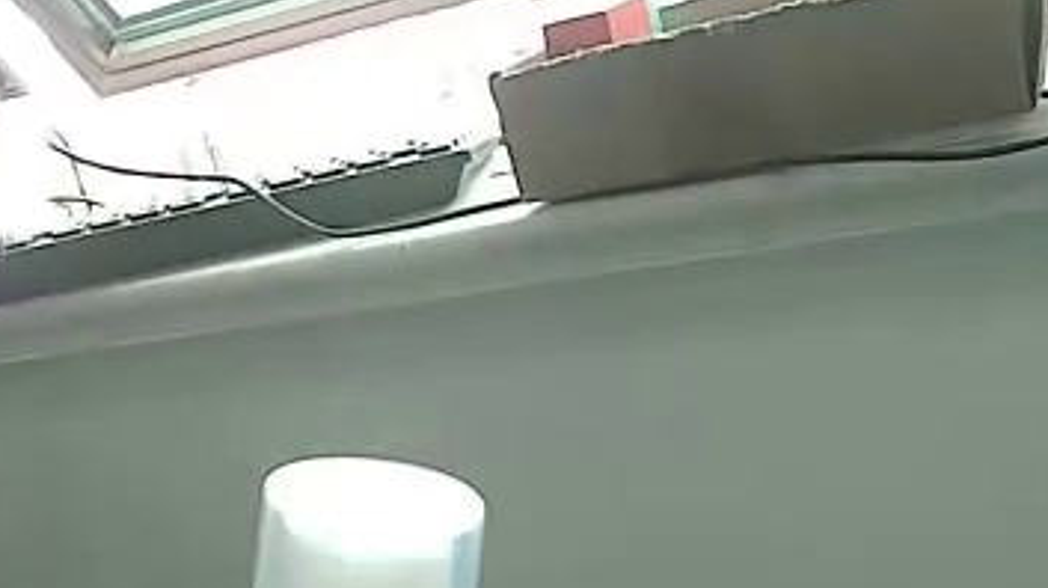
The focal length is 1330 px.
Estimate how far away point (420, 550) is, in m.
0.109
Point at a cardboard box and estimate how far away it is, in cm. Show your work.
Position in the image: (918, 34)
Opposite edges: (503, 125), (1045, 3)
Span in pixels = √((1045 - 503)² + (125 - 3)²) = 556 px
Actual span ≈ 17.4 cm
Distance = focal length × actual span / span in pixels = 1330 × 17.4 / 556 = 41.6 cm
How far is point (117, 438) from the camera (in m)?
0.651
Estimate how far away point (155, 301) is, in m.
0.559
